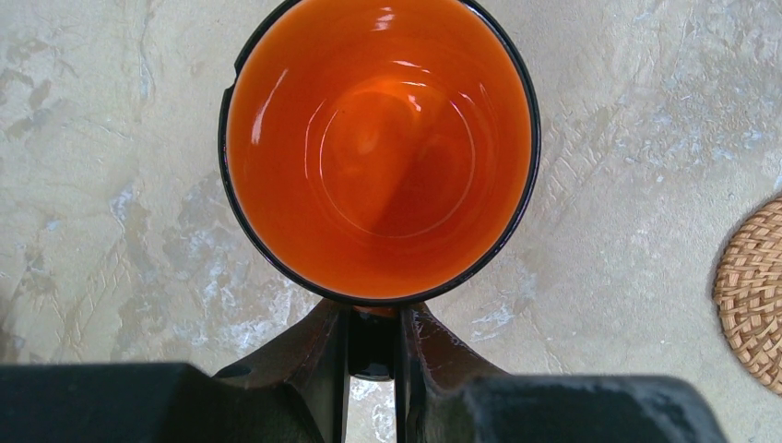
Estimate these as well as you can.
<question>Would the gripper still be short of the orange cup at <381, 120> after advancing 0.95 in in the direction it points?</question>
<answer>yes</answer>
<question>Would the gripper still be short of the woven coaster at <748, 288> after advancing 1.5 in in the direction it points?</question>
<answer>no</answer>
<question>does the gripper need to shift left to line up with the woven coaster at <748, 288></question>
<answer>no</answer>
